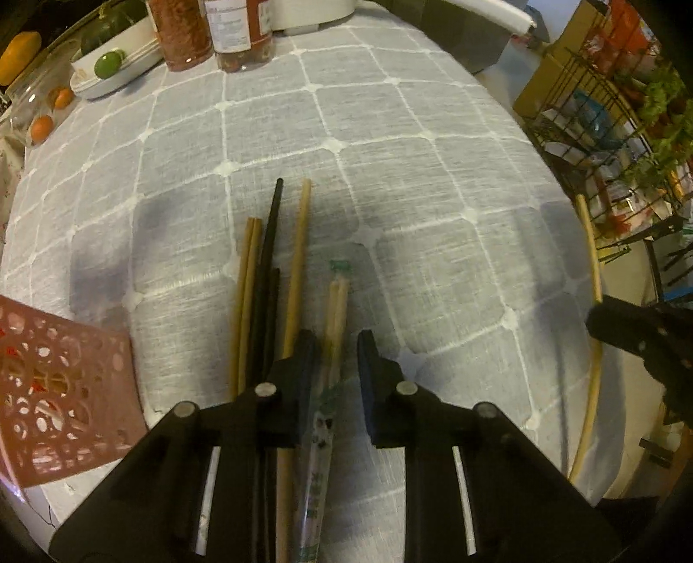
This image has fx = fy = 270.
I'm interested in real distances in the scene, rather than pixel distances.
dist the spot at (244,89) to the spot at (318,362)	215 millimetres
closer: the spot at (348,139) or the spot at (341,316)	the spot at (341,316)
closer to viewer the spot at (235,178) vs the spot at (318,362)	the spot at (318,362)
